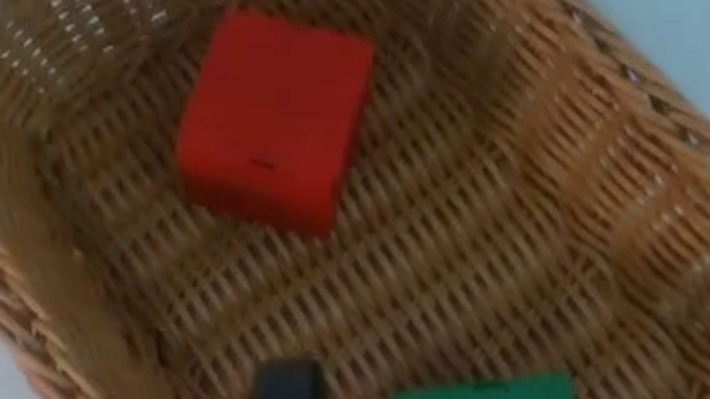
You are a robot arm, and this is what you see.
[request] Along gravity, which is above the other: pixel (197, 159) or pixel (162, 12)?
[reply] pixel (197, 159)
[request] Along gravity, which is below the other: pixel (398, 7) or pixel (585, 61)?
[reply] pixel (398, 7)
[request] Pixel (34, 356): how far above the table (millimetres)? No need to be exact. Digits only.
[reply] 66
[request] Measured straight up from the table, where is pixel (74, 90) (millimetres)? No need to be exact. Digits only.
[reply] 17
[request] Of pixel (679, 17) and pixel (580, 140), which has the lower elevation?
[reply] pixel (679, 17)
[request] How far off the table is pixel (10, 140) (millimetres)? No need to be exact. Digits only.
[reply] 25
